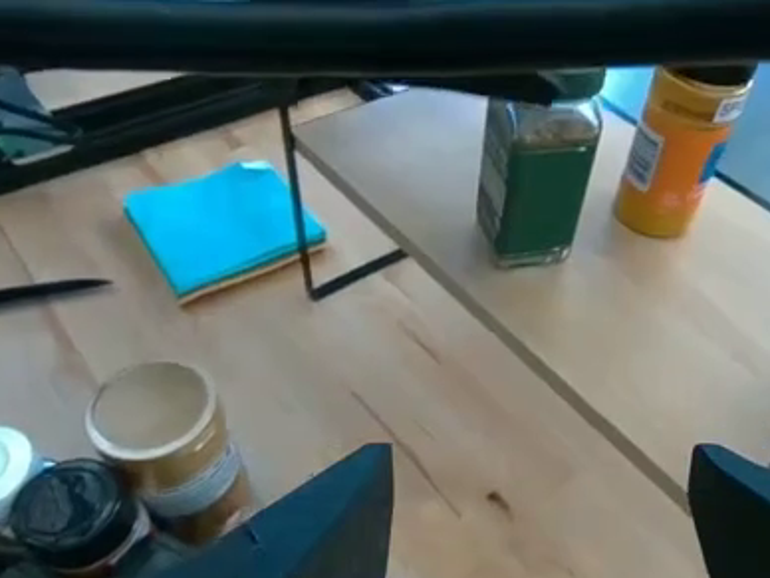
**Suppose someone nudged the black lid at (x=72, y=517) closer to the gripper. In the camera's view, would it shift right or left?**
Right

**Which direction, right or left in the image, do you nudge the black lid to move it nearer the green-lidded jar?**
Right

